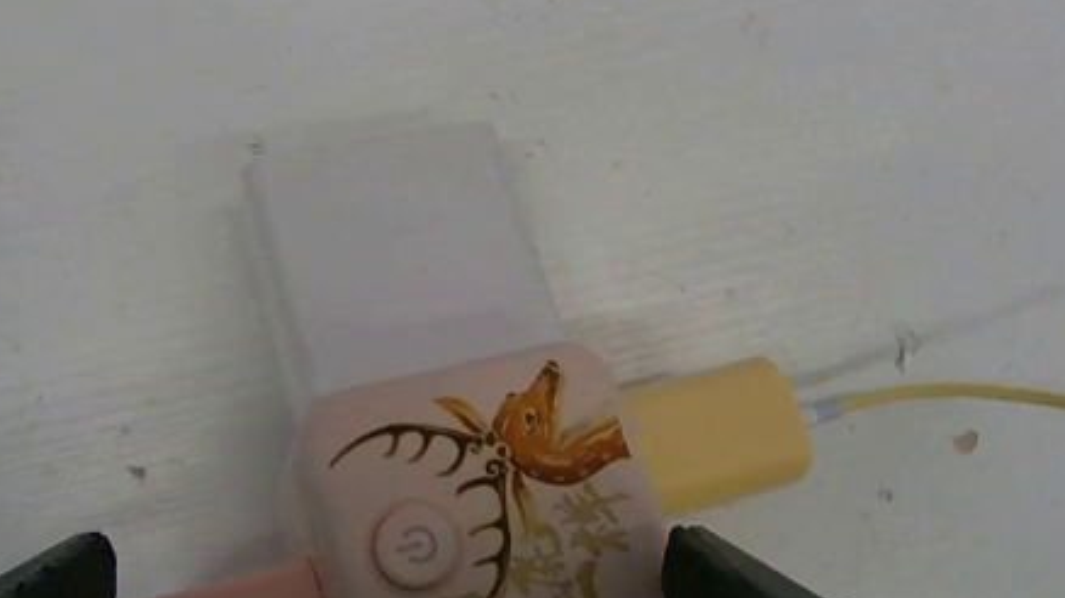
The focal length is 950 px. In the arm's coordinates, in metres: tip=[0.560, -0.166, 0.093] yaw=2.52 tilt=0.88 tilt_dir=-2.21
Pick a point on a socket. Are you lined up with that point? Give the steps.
Socket: at (477, 548)
Spot straight below the gripper: (391, 541)
Offset right in the picture ≈ 0.013 m
Offset up in the picture ≈ -0.001 m
Picture right, in the arm's axes = (cos(yaw), sin(yaw)) = (cos(2.52), sin(2.52)) = (-0.813, 0.582)
Picture up, in the arm's axes = (-sin(yaw), cos(yaw)) = (-0.582, -0.813)
Move = offset right * picture right + offset up * picture up = 0.013 * (-0.813, 0.582) + (-0.001) * (-0.582, -0.813) = (-0.010, 0.008) m
Goal = tip + move = (0.560, -0.166) + (-0.010, 0.008) = (0.550, -0.158) m
Distance to move = sqrt((-0.010)^2 + 0.008^2) = 0.013 m
Lined up (within 0.02 m)? 0.013 < 0.02, so yes
